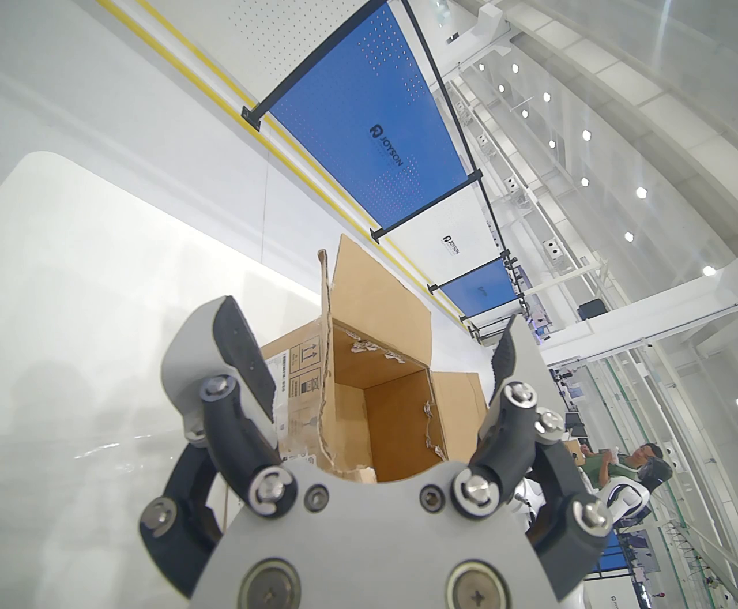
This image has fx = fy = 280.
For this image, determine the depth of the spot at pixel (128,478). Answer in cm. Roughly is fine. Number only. 24
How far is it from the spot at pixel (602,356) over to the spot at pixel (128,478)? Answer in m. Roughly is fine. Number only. 7.85
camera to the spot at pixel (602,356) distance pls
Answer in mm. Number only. 5949
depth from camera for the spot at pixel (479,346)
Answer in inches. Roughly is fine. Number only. 224
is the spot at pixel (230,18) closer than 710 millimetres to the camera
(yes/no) no
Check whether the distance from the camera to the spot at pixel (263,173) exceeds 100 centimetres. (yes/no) yes
